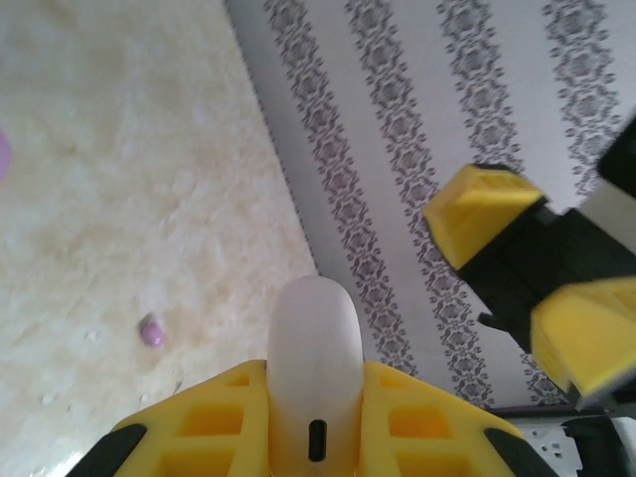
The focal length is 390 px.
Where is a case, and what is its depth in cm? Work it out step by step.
Pixel: (309, 333)
Opposite edges: (267, 376), (363, 376)
Apparent size = 363 - 267 = 96 px
Physical size ≈ 1.9 cm
Depth = focal length × physical size / apparent size = 390 × 1.9 / 96 = 7.7 cm
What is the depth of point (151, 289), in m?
0.366
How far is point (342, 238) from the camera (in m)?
0.766
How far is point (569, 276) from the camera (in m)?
0.197
